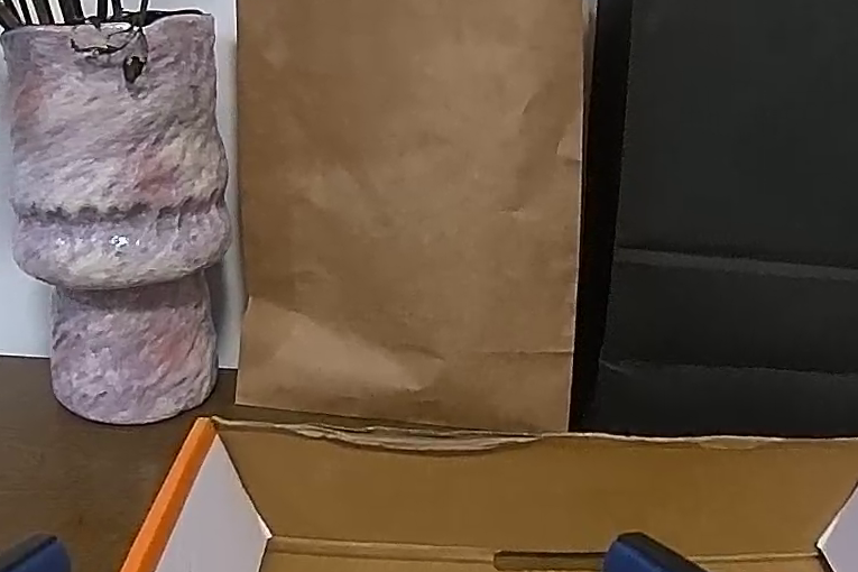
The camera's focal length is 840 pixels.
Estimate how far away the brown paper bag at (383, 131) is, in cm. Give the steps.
True span ≈ 20.7 cm
Edges: (238, 130), (581, 134)
Apparent span = √((581 − 238)² + (134 − 130)²) = 343 px
Depth = focal length × true span / apparent span = 840 × 20.7 / 343 = 50.7 cm
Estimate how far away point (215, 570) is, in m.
0.326
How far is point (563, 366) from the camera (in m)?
0.490
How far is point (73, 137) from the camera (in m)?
0.426
